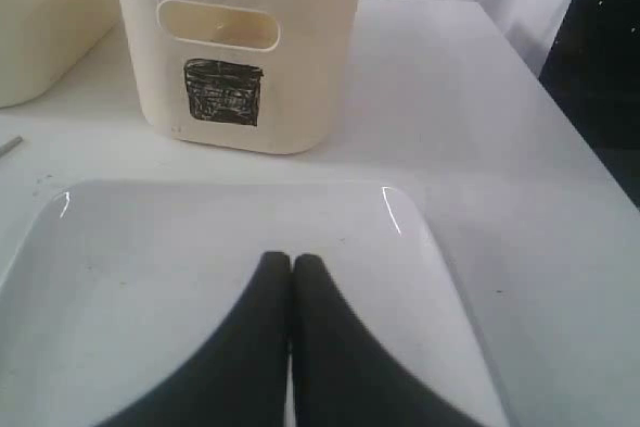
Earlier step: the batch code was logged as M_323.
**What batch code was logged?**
M_323

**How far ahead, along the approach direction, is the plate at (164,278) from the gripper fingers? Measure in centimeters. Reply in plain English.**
The plate at (164,278): 17.5 cm.

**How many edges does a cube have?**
12 edges

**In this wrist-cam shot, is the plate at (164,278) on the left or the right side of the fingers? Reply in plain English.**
Hmm, left.

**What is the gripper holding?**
The gripper does not appear to be holding anything.

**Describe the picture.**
Dark gripper fingers are over a shallow white tray on a pale table, with cream-coloured containers behind it, one marked with a scribbled black patch.

